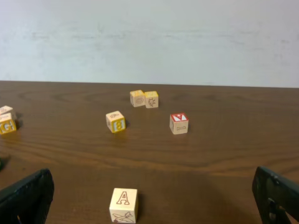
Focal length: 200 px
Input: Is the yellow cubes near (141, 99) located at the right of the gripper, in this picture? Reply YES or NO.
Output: NO
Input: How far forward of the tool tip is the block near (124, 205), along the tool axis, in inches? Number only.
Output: 3.8
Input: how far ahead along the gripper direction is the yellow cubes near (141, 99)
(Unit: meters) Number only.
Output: 0.381
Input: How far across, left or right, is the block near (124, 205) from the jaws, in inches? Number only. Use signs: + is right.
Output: -1.2
